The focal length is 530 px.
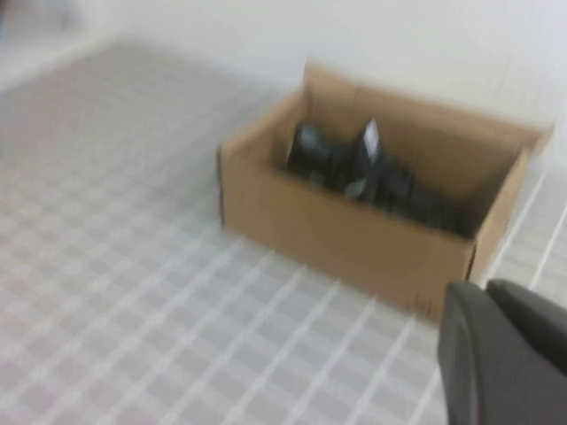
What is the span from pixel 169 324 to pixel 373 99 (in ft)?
1.36

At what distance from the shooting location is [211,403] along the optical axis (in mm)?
519

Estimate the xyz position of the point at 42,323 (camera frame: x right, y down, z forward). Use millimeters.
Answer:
(-258, 116, 593)

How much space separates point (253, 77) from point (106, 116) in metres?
0.30

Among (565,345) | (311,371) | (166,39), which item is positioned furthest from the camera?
(166,39)

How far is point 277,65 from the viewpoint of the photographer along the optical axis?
3.382 feet

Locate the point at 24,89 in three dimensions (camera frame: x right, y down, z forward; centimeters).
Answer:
(-47.7, -24.4, 102.0)

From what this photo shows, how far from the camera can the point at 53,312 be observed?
0.60 meters

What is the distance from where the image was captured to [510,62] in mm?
784

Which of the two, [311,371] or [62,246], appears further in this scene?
[62,246]

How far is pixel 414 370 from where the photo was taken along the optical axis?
0.55 metres

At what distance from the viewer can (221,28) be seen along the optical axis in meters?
1.06

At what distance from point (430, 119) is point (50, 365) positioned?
0.54 metres

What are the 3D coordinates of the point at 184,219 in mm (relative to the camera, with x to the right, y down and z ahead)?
(-125, 1, 732)

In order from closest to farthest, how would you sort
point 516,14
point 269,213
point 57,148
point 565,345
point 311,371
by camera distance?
point 565,345
point 311,371
point 269,213
point 516,14
point 57,148

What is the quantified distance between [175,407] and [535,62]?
0.67 m

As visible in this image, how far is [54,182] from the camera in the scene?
79.3 cm

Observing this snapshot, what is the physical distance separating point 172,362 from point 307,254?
210 millimetres

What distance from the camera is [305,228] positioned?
2.098 feet

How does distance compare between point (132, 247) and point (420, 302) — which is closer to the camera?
point (420, 302)

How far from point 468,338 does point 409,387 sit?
1.546 feet

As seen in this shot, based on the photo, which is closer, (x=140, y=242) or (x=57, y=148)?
(x=140, y=242)

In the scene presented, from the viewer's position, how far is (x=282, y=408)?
51.5 cm
